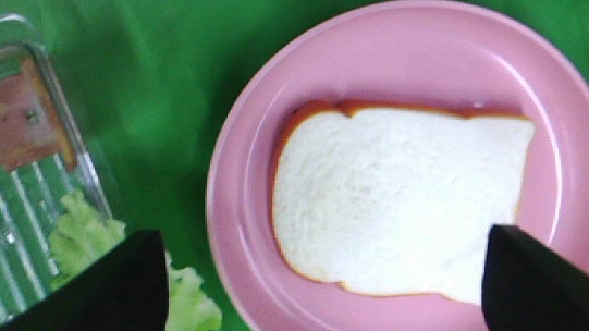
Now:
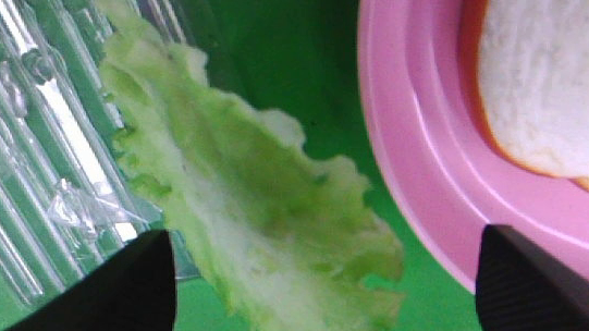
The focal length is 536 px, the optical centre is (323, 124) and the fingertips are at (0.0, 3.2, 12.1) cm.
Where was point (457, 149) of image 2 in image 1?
[271, 271]
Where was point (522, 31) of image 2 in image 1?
[293, 203]
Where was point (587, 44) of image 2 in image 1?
[325, 208]
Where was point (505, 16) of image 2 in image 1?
[284, 196]
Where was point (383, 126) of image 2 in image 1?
[222, 257]
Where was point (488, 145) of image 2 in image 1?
[286, 266]
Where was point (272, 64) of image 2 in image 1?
[159, 228]
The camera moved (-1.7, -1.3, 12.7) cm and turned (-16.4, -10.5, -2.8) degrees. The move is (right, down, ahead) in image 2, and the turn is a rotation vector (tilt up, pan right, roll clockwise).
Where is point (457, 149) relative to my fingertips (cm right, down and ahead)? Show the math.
Same point in image 1: (271, 271)
Lens distortion: small
With the camera's turn undone = (271, 271) rotated by (16.4, 10.5, 2.8) degrees = (367, 113)
Disparity in x = 367 − 457 = -90 px
Pixels from centre = 367 − 323 = 44 px
Depth = (focal length × move right − pixels from centre × move ahead) / disparity = (536 × (-1.7) − 44 × 12.7) / (-90) = (-911.2 − 558.8) / (-90) = -1470 / (-90) = 16.3 cm
Right of the camera = (x − centre x) × depth / focal length = (457 − 323) × 16.3 / 536 = 4.1 cm
Down from the camera = (y − centre y) × depth / focal length = (149 − 124) × 16.3 / 536 = 0.8 cm
Offset = (right, down, depth) − fingertips = (4.1, 0.8, 16.3) − (0.0, 3.2, 12.1) = (4.1, -2.4, 4.2) cm
If I closed now, would that point be between the fingertips? no
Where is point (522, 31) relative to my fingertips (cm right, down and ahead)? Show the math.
Same point in image 1: (293, 203)
Lens distortion: small
With the camera's turn undone = (293, 203) rotated by (16.4, 10.5, 2.8) degrees = (392, 49)
Disparity in x = 392 − 522 = -130 px
Pixels from centre = 392 − 323 = 69 px
Depth = (focal length × move right − pixels from centre × move ahead) / disparity = (536 × (-1.7) − 69 × 12.7) / (-130) = (-911.2 − 876.3) / (-130) = -1787.5 / (-130) = 13.8 cm
Right of the camera = (x − centre x) × depth / focal length = (522 − 323) × 13.8 / 536 = 5.1 cm
Down from the camera = (y − centre y) × depth / focal length = (31 − 124) × 13.8 / 536 = -2.4 cm
Offset = (right, down, depth) − fingertips = (5.1, -2.4, 13.8) − (0.0, 3.2, 12.1) = (5.1, -5.6, 1.7) cm
If I closed now, would that point be between the fingertips? no
